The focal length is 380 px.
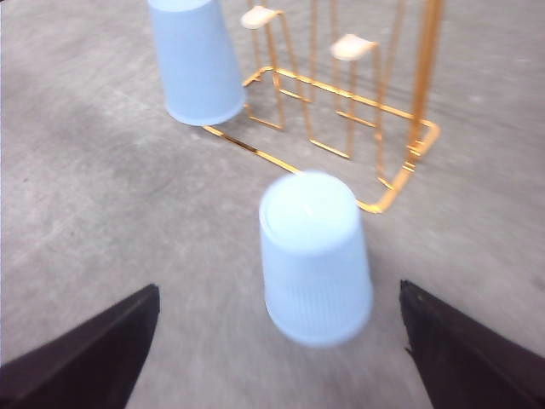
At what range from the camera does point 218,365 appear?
0.28 metres

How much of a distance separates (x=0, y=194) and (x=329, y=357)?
0.38 m

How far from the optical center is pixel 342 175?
1.203 ft

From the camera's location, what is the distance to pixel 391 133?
0.39 m

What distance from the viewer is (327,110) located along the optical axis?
1.394ft

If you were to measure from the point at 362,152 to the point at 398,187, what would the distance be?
5.5 cm

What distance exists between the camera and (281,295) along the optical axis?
0.24 m

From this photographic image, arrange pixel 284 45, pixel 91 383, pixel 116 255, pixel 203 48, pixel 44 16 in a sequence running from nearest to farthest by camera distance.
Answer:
pixel 91 383 < pixel 203 48 < pixel 116 255 < pixel 284 45 < pixel 44 16

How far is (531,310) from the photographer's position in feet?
0.89

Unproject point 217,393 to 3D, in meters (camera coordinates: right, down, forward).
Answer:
(-0.043, 0.130, 0.265)

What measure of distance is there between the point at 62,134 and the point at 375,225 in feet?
1.24

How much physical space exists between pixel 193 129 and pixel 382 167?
0.693 feet

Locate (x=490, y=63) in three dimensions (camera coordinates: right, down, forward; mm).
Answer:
(235, -157, 433)

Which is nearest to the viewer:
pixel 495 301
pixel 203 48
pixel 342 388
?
pixel 342 388

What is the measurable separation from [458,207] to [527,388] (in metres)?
0.28

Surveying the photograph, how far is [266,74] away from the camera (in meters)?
0.48

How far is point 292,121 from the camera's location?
0.42 meters

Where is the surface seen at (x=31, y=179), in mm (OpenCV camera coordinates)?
(-269, -26, 419)

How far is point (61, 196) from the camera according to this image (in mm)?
397

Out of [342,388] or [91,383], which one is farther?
[342,388]

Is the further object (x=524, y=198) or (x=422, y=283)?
(x=524, y=198)

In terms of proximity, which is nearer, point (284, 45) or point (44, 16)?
point (284, 45)

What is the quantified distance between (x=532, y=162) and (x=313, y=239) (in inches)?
10.07
